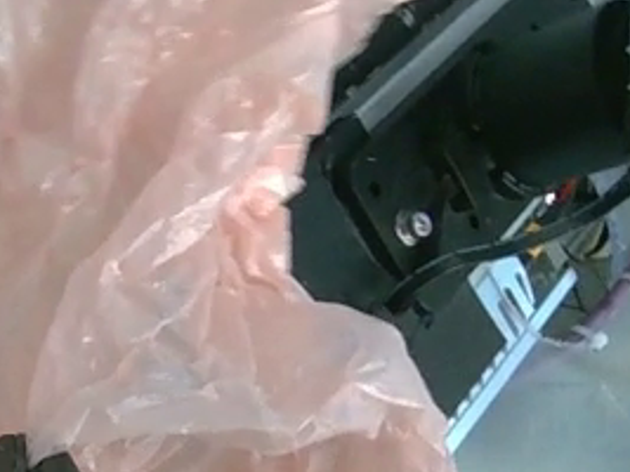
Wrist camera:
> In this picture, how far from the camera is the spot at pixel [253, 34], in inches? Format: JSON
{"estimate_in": 7.1}
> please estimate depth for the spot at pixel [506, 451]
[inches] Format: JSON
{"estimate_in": 17.4}
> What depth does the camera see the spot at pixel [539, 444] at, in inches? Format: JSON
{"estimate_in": 18.1}
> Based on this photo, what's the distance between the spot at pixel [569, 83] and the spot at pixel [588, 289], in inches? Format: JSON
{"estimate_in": 4.8}
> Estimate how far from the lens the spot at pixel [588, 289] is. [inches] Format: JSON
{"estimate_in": 19.9}
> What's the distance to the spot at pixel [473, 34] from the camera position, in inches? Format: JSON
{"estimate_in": 18.7}
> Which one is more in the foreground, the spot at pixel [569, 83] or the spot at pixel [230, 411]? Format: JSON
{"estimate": "spot at pixel [230, 411]"}
